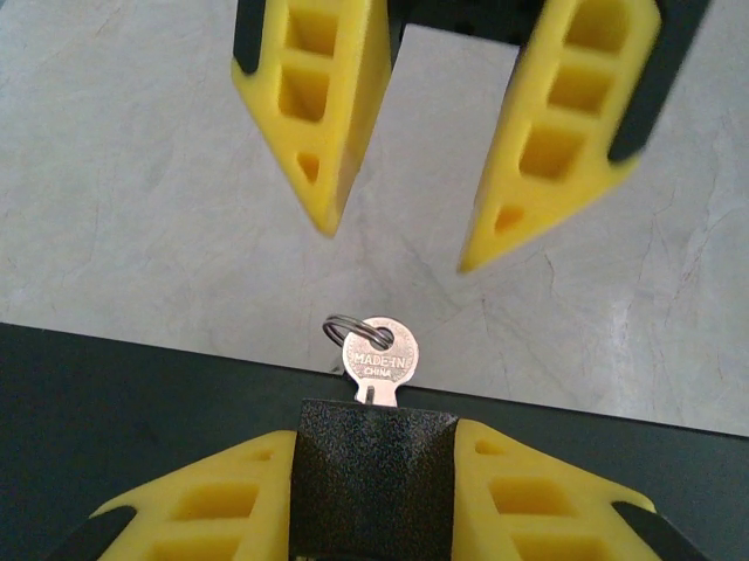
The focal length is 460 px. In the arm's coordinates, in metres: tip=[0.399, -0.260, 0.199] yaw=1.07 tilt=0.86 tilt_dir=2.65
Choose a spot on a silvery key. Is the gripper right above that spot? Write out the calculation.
Silvery key: at (378, 354)
Where the gripper would land: (371, 455)
Gap right in the picture ~ 0.001 m
Gap up in the picture ~ 0.020 m
Picture right, in the arm's axes = (cos(yaw), sin(yaw)) = (cos(1.07), sin(1.07)) = (0.480, 0.877)
Picture up, in the arm's axes = (-sin(yaw), cos(yaw)) = (-0.877, 0.480)
Move = gap right * picture right + gap up * picture up = 0.001 * (0.480, 0.877) + 0.020 * (-0.877, 0.480) = (-0.017, 0.010) m
New position = tip + move = (0.399, -0.260) + (-0.017, 0.010) = (0.382, -0.250) m
Distance to move = sqrt((-0.017)**2 + 0.010**2) = 0.01972 m
Lined up (within 0.02 m)? 0.01972 < 0.02, so yes
